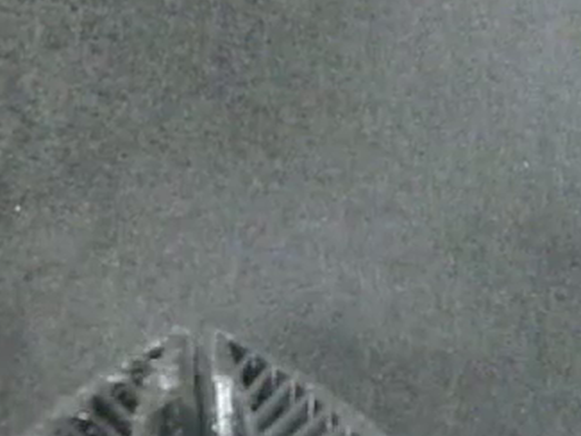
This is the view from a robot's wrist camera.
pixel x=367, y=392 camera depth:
7in
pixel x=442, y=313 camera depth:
7in
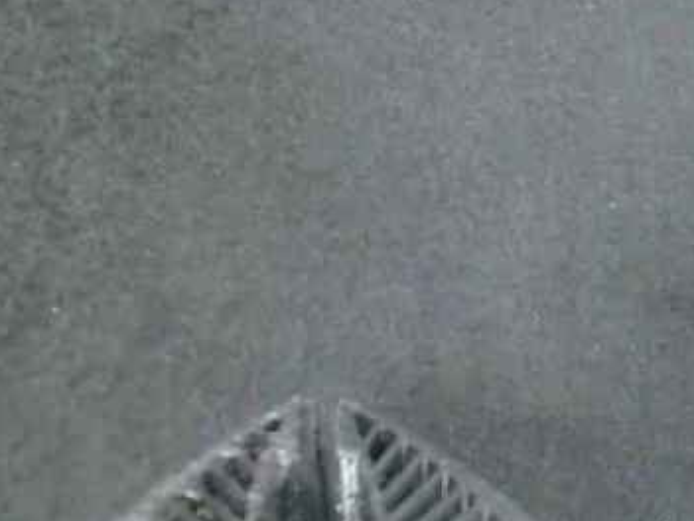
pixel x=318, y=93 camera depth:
8in
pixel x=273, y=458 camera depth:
5in
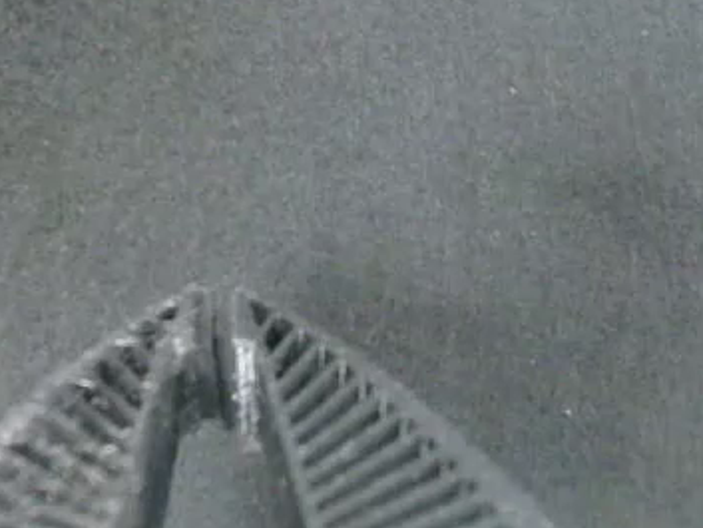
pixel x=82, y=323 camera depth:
6in
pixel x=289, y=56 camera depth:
7in
